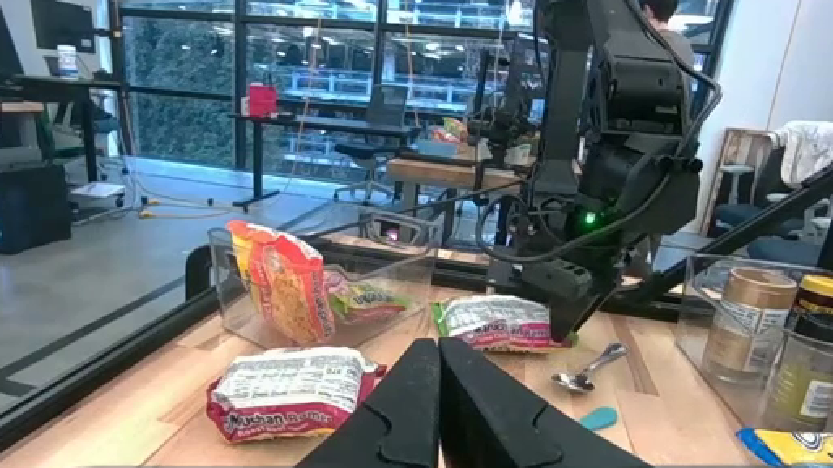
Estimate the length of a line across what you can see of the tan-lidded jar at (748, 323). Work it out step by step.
Physical size ≈ 12.1 cm
Edges: (730, 379), (766, 270)
Size in the image = √((766 - 730)² + (379 - 270)²) = 115 px
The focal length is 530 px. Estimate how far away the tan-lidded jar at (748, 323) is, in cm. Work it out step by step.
Distance = focal length · physical size / size in the image = 530 · 12.1 / 115 = 55.8 cm
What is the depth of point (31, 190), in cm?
319.4
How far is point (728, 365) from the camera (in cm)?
53.5
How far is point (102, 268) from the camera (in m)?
3.005
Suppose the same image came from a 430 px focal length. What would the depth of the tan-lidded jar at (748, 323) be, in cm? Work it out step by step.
Distance = focal length · physical size / size in the image = 430 · 12.1 / 115 = 45.2 cm
